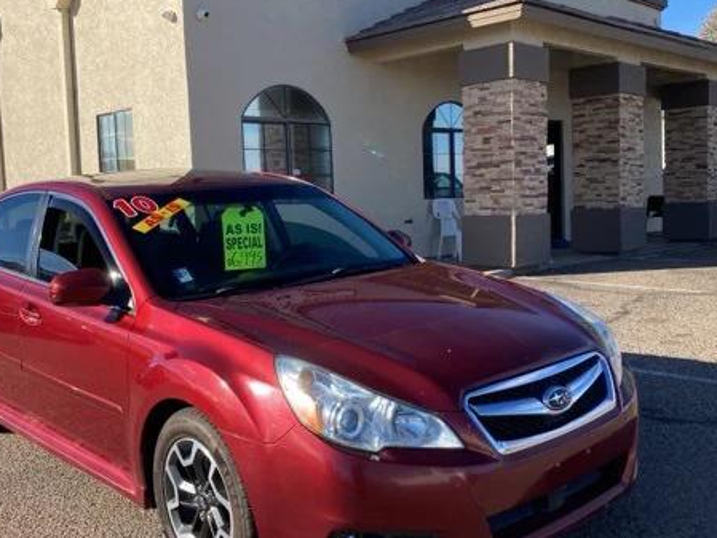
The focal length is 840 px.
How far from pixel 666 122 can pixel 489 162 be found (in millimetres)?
6772

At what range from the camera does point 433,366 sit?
113 inches

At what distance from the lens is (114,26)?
12.2 meters

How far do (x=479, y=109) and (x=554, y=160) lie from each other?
563 centimetres

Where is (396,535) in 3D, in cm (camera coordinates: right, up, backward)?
(12, -85, -269)

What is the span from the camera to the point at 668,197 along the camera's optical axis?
55.3ft

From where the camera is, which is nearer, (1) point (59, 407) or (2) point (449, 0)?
(1) point (59, 407)

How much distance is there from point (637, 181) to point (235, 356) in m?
12.7

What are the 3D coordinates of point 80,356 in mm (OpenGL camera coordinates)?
(-1239, -391, -3705)

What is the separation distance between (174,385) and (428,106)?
37.9 feet

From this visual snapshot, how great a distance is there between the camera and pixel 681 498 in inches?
151

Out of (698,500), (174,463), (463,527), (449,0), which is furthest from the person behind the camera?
(449,0)

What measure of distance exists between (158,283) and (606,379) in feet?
6.15

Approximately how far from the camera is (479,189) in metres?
12.0

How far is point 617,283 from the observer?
10.5 metres

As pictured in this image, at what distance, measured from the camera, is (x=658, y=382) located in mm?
5729

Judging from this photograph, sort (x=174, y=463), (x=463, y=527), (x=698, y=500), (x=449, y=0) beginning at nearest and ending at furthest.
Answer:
(x=463, y=527), (x=174, y=463), (x=698, y=500), (x=449, y=0)

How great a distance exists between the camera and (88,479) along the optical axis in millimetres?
4323

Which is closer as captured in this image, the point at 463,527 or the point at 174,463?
the point at 463,527

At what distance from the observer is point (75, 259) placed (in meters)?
4.06

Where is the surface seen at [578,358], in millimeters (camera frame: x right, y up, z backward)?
(838, -340, -3214)

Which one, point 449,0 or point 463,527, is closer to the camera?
point 463,527

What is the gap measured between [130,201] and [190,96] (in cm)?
745
